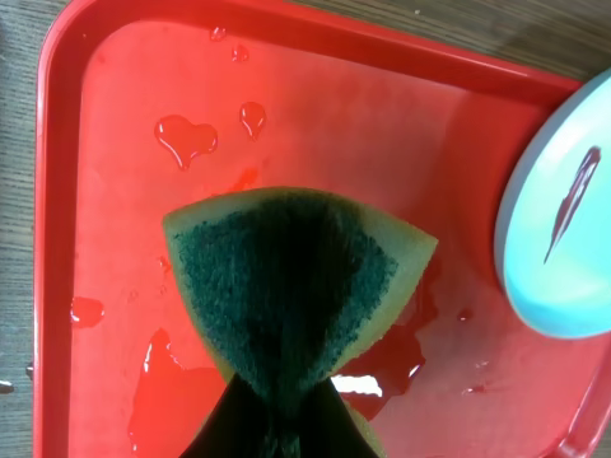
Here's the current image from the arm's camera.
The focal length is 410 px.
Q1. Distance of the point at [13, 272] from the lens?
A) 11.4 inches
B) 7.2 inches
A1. B

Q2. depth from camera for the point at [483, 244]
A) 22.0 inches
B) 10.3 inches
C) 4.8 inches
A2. B

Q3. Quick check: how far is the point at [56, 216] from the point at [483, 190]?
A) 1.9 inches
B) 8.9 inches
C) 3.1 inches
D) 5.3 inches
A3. B

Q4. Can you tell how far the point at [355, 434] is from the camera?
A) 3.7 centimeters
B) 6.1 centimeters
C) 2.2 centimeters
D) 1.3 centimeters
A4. B

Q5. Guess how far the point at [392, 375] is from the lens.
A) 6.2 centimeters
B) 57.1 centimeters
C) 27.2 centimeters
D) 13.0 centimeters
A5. C

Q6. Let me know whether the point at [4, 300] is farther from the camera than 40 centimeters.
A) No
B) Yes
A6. A

